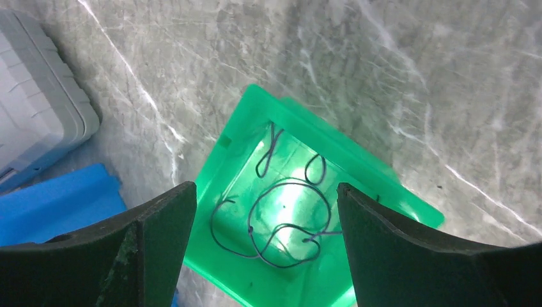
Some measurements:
What direction, left or right, puts the gripper in line with the blue bin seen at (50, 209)?
left
What's the along-axis gap between the gripper tips and the blue bin in inches? Digits only.
0.8
